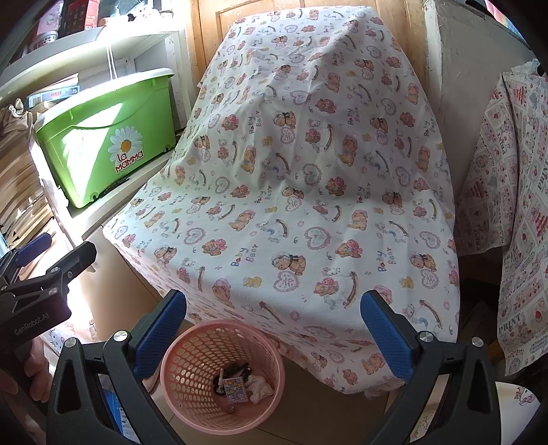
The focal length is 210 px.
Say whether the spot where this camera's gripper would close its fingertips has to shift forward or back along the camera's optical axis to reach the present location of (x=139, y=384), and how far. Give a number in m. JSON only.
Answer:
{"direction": "back", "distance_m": 0.087}

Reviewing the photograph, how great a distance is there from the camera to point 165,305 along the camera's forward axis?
0.281ft

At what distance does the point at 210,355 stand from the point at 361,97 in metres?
0.638

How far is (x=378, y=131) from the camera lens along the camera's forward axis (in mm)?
291

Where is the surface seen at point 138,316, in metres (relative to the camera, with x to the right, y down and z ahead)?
(-0.427, 0.271, 0.526)

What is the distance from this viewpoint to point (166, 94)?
19.04 inches

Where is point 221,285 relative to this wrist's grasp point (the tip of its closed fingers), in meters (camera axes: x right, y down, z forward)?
(-0.057, 0.022, 0.086)

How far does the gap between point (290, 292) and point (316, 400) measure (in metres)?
0.420

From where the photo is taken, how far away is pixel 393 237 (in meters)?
0.244

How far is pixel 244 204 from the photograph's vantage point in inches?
13.11

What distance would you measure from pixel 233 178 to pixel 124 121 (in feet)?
1.213

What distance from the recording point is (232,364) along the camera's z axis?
1.638 ft

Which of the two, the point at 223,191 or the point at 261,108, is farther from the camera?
the point at 223,191

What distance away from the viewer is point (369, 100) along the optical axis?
28.4 cm

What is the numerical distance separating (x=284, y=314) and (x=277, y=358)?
0.203 metres

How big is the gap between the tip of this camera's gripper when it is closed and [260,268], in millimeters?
101

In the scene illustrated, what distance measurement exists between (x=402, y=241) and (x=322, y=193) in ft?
0.474

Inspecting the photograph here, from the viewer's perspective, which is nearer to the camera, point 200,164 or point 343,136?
point 343,136

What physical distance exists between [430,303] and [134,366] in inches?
9.56

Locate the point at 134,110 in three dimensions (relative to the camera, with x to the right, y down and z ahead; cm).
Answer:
(-37.3, -32.2, 40.5)

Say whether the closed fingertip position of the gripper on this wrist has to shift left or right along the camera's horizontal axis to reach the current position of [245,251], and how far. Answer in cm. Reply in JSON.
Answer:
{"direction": "left", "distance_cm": 3.5}

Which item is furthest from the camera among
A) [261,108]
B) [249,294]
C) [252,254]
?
[261,108]

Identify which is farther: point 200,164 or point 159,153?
point 159,153

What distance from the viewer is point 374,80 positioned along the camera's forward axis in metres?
0.278

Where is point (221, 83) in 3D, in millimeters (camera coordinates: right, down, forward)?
(-123, -347, 396)

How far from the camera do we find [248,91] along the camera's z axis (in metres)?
0.316

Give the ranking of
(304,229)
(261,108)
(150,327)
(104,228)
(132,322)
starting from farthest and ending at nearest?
(132,322) > (104,228) > (261,108) > (304,229) > (150,327)
